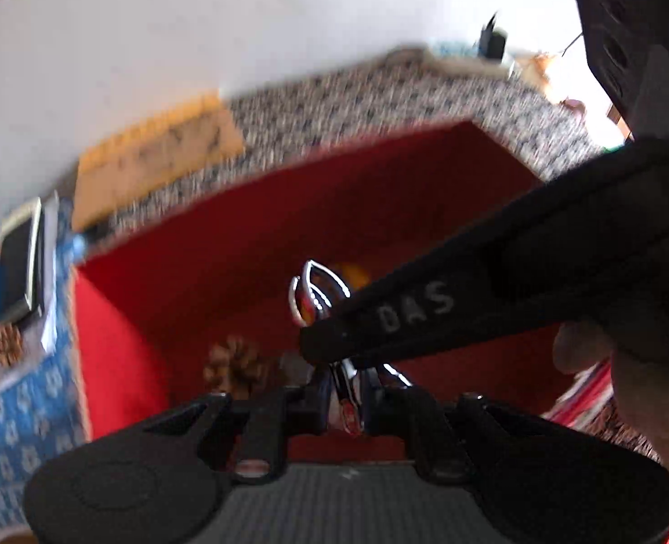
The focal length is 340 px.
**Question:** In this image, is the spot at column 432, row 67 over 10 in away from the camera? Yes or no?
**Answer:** Yes

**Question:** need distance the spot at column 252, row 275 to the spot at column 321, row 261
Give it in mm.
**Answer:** 55

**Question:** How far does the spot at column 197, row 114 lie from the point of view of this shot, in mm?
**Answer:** 423

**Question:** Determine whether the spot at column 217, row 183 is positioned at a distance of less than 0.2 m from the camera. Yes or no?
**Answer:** No

